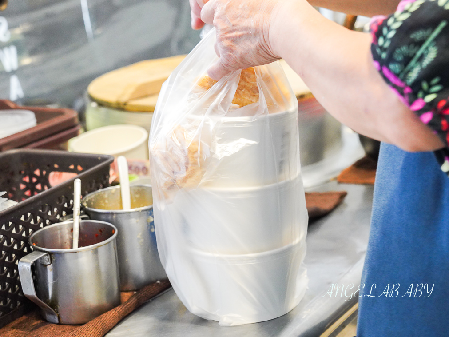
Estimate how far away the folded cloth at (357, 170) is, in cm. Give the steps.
Opposite edges: (337, 177), (375, 177)
Physical span ≈ 11.3 cm
Span in the image = 375 - 337 = 38 px
Focal length ≈ 470 px
Distance = focal length * physical span / span in the image = 470 * 11.3 / 38 = 139.8 cm
